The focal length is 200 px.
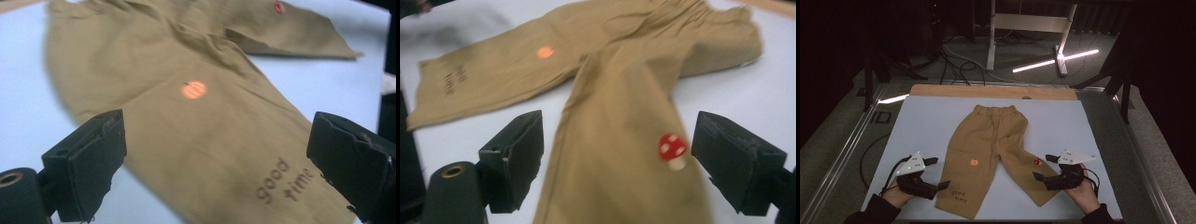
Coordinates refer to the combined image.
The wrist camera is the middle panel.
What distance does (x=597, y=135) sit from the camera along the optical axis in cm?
20.3

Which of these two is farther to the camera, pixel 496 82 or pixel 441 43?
pixel 441 43

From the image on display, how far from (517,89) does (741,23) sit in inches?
12.14

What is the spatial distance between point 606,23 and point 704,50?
16.5 centimetres

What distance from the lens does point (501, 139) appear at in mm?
69

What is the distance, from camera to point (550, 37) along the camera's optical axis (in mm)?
320

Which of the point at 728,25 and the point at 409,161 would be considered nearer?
the point at 409,161

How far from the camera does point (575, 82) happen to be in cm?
23.8

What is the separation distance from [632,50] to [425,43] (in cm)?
35.3

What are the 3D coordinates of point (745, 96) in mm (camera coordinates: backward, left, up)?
(-217, -160, 16)

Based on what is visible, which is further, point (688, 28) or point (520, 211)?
point (688, 28)

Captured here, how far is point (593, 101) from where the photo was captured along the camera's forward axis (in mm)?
231

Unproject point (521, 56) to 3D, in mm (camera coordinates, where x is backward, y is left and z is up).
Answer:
(-296, 111, 81)

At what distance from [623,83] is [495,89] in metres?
0.162

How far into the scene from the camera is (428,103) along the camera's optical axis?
0.251 m

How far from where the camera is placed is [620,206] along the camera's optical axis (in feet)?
0.529

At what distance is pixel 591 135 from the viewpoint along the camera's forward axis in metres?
0.203
